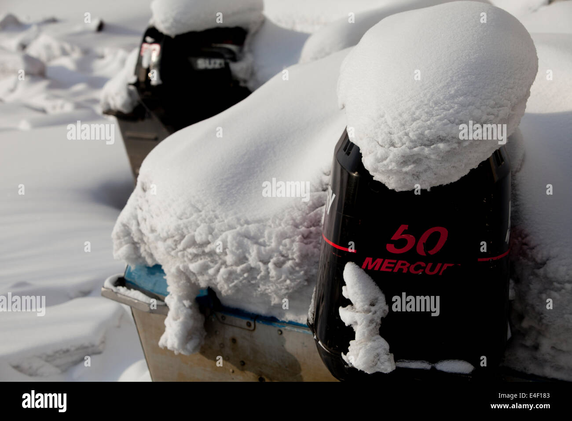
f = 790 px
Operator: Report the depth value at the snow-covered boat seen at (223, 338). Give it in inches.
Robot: 74 in
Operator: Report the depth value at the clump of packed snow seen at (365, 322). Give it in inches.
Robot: 58 in
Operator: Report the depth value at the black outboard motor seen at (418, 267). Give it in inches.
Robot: 56 in
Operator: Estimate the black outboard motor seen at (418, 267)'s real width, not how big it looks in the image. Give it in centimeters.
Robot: 37 cm
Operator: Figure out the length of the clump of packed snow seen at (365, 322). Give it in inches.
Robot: 8 in
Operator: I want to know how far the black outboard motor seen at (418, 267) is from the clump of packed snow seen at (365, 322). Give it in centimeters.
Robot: 15 cm
